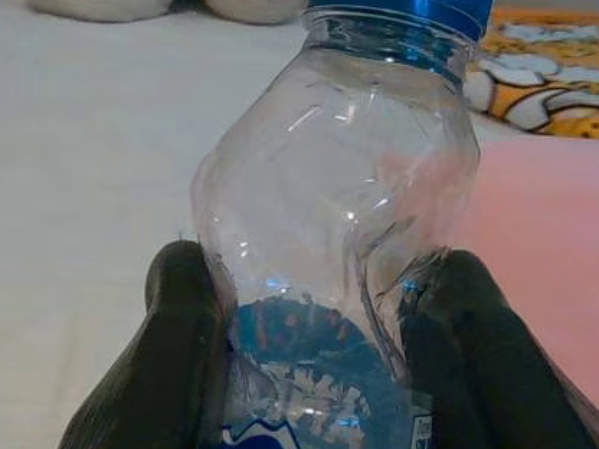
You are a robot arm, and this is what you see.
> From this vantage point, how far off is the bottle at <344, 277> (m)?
The depth is 0.09 m.
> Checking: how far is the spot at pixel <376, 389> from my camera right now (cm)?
9 cm from the camera.
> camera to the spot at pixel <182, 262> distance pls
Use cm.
About 9 cm from the camera.
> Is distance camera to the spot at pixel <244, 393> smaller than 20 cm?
Yes.
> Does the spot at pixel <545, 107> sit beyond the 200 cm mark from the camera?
No.
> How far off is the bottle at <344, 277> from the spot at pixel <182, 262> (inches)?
They're about 1 in apart.
